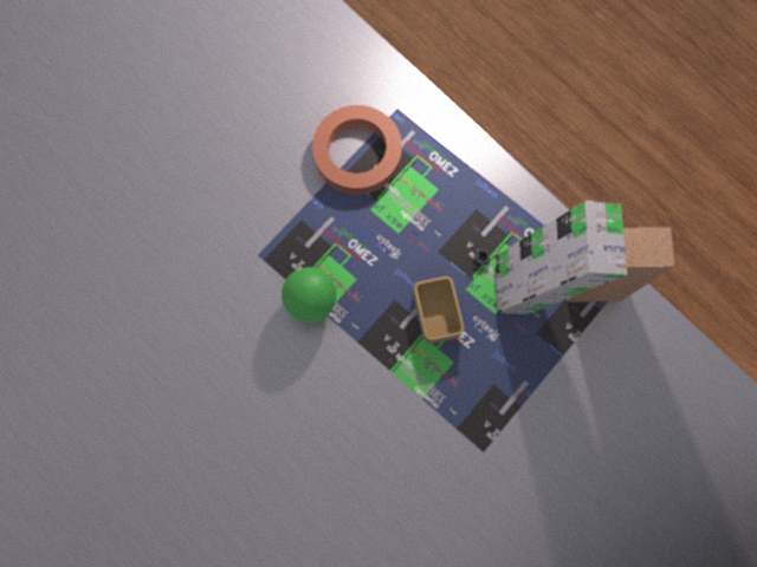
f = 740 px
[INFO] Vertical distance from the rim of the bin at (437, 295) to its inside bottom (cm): 3
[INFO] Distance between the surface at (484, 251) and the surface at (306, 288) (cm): 23
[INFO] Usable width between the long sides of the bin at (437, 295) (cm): 4
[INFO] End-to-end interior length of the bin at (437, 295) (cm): 7
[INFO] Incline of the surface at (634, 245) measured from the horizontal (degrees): 0
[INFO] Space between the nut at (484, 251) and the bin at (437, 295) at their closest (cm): 4
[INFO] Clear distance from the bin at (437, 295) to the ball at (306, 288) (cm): 9
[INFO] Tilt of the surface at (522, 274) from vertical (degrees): 16
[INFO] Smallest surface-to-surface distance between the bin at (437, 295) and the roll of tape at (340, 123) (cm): 14
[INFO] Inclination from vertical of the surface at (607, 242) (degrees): 74
